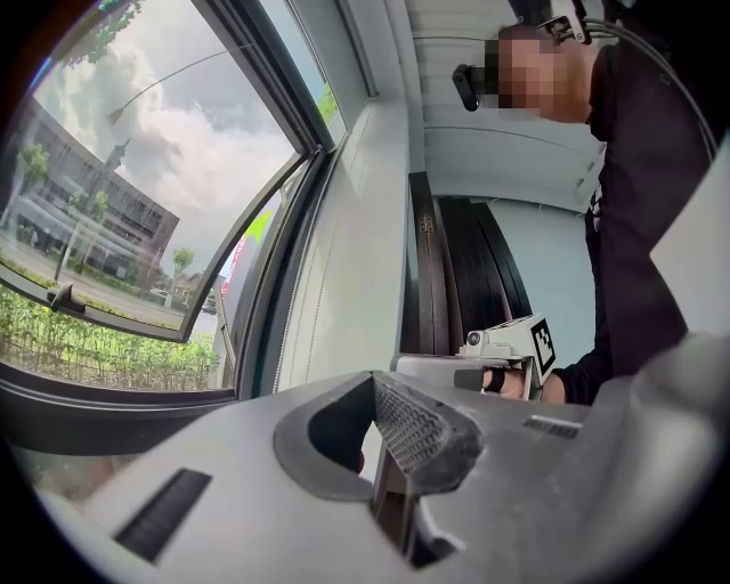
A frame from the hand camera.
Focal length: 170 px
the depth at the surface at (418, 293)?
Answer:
37.9 centimeters.
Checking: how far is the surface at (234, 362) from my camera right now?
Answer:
30.6 centimeters.
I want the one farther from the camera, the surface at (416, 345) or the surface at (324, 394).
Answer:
The surface at (416, 345).
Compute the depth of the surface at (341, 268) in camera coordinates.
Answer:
37.5 centimeters.
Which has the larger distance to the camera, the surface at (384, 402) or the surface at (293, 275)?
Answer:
The surface at (293, 275).
